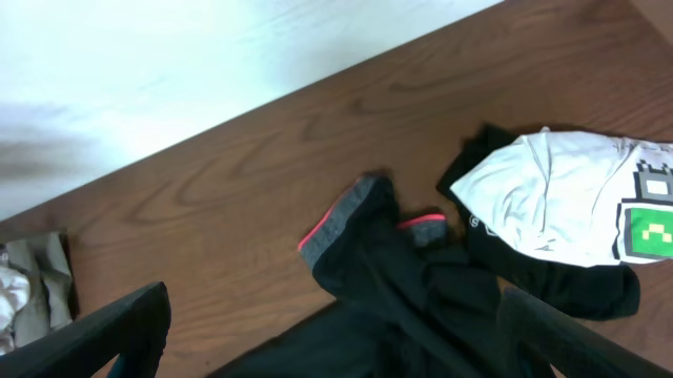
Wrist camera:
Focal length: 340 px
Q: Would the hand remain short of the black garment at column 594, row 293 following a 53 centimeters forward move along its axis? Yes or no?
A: no
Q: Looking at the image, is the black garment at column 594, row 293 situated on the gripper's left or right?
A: right
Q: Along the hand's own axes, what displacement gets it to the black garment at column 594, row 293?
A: right by 28.8 centimeters, down by 19.1 centimeters, forward by 22.2 centimeters
